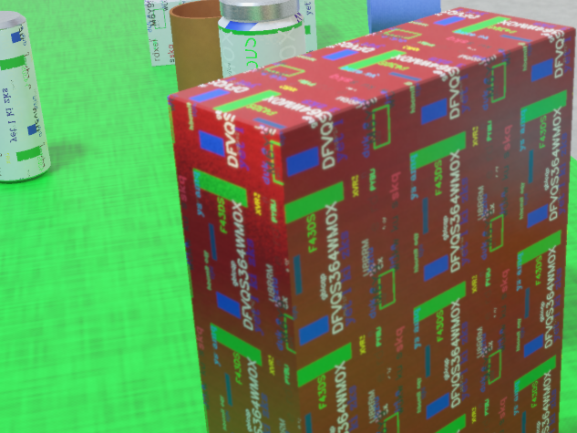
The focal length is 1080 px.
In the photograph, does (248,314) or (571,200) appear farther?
(571,200)

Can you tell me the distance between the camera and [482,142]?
403 mm

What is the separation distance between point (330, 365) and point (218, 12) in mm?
765

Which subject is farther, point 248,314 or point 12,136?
point 12,136

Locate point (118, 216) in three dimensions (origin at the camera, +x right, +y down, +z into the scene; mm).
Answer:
(-130, 0, 824)

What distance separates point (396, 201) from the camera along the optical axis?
14.93 inches

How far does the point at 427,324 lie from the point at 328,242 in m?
0.071

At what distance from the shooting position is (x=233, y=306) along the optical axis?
0.387 meters

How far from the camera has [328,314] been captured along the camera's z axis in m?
0.372

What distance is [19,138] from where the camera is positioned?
88.2cm

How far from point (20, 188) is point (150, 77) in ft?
0.988

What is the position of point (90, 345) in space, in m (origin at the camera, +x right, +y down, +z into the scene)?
(-0.119, 0.077, 0.651)

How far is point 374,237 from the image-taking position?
377mm

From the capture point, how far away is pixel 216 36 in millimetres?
1027

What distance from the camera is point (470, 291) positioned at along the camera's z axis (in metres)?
0.424

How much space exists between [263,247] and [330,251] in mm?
23

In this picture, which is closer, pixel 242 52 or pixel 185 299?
pixel 185 299
